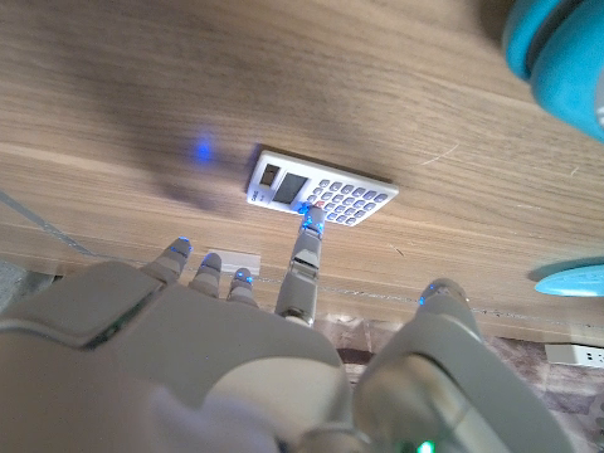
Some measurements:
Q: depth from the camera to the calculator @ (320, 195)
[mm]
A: 174 mm
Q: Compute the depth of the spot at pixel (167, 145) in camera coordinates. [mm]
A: 154 mm
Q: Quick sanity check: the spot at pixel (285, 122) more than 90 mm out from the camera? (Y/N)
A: Y
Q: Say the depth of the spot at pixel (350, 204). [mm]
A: 182 mm
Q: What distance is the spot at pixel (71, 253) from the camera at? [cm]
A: 39 cm
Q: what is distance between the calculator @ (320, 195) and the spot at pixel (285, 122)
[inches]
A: 2 in
